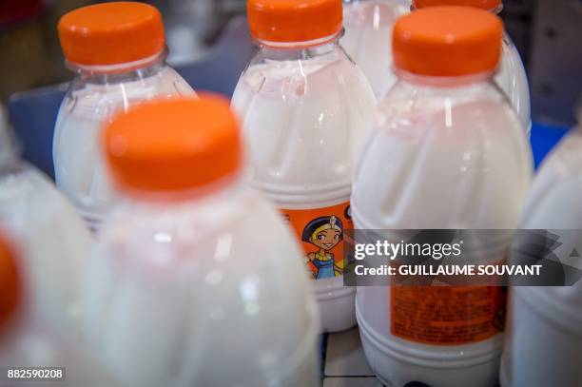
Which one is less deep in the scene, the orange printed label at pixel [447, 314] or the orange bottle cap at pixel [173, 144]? the orange bottle cap
